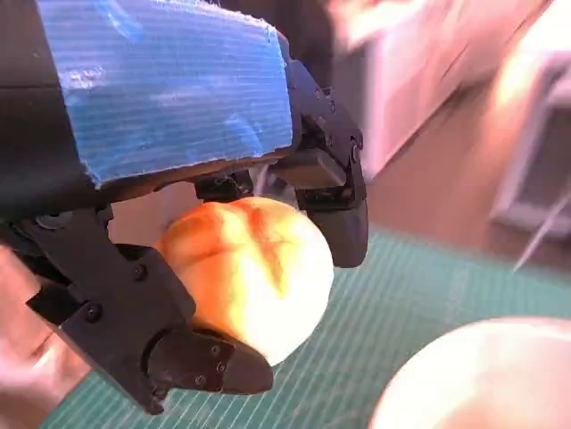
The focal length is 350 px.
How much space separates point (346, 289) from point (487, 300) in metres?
0.139

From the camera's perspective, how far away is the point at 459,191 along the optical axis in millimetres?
1463

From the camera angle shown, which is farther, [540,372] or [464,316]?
[464,316]

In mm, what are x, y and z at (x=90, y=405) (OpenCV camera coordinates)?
(-159, 155, 285)

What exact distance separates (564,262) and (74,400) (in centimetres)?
144.1

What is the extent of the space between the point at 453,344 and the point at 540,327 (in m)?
0.056

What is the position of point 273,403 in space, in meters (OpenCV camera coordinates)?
(-0.009, 0.150, 0.279)

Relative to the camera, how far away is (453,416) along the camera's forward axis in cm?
22.9

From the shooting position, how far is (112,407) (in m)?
0.283

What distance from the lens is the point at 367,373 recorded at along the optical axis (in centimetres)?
29.4

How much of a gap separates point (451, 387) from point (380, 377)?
0.241 feet

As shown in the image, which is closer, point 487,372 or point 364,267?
point 487,372

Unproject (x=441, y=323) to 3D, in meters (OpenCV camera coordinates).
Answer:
(0.148, 0.100, 0.328)

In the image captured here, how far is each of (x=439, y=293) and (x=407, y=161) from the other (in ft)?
4.719

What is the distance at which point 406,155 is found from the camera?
5.680 ft

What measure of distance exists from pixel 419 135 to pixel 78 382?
192.0 centimetres

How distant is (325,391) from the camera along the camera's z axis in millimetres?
283

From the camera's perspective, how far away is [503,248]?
46.98 inches

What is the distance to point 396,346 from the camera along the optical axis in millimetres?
313

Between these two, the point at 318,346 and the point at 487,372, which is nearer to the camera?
the point at 487,372

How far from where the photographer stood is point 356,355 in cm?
30.8
